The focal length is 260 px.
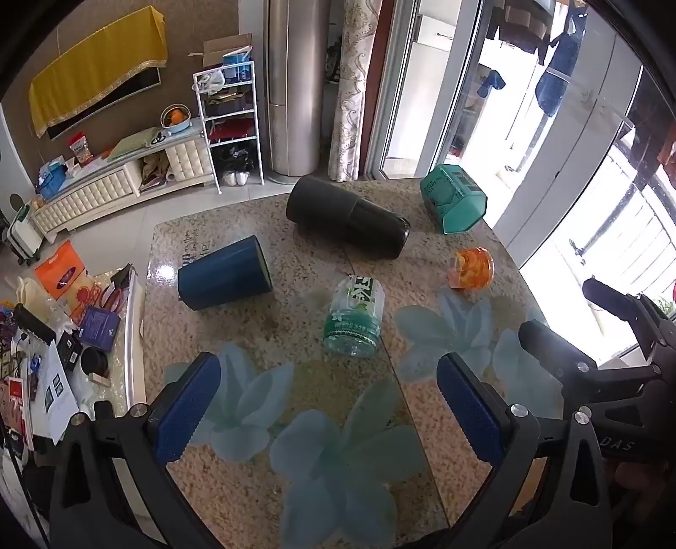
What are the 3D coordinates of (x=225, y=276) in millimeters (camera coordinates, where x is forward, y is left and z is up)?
(294, 128, 5)

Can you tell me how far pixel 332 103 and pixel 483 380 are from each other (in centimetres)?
163.6

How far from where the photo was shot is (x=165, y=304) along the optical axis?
0.329m

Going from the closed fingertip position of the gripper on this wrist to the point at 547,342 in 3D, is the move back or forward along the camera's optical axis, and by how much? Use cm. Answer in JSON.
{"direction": "back", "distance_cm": 3.3}

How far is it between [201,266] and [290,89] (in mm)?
1348

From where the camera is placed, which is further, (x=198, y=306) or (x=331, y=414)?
(x=198, y=306)

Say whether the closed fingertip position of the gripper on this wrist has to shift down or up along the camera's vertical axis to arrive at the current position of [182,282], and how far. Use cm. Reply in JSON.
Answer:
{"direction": "up", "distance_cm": 3.3}

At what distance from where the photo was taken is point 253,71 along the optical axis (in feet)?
3.248

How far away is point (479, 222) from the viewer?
1.569 ft

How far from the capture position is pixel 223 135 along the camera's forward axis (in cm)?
131.3

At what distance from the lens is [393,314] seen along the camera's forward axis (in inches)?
13.82

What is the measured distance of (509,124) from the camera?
1600mm

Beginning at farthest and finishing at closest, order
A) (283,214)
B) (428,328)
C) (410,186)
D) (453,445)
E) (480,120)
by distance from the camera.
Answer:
(480,120), (410,186), (283,214), (428,328), (453,445)

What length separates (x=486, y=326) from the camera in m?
0.350

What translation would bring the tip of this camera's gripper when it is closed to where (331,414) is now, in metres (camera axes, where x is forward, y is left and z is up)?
(0.145, 0.000, -0.122)

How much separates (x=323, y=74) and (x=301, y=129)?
37.9 centimetres

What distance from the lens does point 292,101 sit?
1213 millimetres

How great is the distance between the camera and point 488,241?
45.0 cm

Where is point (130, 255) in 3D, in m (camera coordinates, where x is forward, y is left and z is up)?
(1.256, 1.263, 0.157)

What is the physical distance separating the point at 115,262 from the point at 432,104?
91.20 inches

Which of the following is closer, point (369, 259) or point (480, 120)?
point (369, 259)

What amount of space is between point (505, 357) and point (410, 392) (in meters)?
0.172

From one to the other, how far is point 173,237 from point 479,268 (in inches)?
19.94

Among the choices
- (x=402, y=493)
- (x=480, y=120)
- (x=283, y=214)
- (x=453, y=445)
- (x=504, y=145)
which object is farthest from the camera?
(x=504, y=145)

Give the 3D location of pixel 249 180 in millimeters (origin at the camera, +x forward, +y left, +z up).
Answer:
(1630, 568, 687)

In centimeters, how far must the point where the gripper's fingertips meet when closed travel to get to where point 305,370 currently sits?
19.0

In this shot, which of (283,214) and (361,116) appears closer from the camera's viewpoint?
(283,214)
